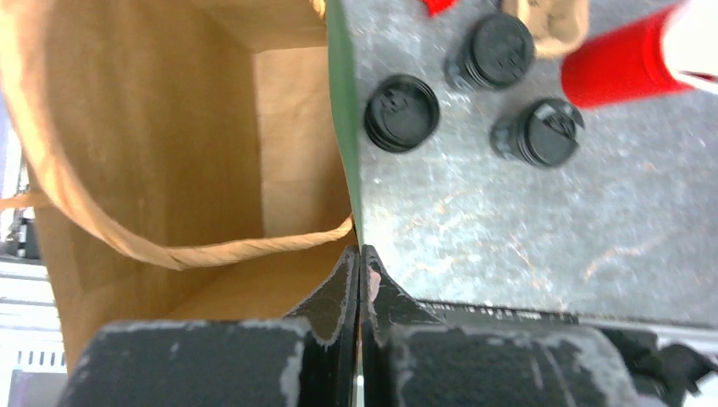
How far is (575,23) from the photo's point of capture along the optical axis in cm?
48.2

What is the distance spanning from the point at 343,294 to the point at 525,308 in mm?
583

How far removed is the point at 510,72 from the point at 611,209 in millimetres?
346

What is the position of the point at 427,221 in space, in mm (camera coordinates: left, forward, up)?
(-91, 534, -25)

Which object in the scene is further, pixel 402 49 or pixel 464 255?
pixel 464 255

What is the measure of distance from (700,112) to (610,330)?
0.41 meters

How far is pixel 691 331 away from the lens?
0.68 m

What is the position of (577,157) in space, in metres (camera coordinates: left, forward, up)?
(-0.341, 0.584, 0.076)

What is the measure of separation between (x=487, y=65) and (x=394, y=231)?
244mm

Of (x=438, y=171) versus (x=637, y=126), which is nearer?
(x=438, y=171)

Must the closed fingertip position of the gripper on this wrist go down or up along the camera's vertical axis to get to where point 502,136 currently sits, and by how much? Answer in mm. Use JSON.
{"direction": "up", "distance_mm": 113}

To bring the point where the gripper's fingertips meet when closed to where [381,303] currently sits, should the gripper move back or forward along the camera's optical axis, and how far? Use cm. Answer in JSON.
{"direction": "back", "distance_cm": 6.4}

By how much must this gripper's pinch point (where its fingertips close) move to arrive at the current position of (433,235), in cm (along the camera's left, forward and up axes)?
(-10.3, 39.0, -2.6)

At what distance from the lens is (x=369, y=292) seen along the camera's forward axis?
92mm

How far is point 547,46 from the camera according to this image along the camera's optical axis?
470mm

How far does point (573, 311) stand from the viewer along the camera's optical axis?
61.3cm

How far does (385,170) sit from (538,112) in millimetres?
205

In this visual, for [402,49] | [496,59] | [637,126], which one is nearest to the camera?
[496,59]

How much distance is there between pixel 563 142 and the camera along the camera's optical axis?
45.4 cm

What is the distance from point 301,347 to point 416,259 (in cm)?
51.1

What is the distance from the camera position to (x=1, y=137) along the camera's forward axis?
425mm

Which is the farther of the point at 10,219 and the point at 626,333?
the point at 626,333

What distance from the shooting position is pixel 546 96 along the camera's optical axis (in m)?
0.56

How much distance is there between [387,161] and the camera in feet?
1.68

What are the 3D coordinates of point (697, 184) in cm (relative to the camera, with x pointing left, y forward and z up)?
(-59.6, 65.0, 3.6)

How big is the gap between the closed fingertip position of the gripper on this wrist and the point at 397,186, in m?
0.38

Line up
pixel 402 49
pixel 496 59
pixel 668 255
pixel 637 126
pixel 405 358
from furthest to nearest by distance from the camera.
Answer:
pixel 668 255
pixel 637 126
pixel 402 49
pixel 496 59
pixel 405 358
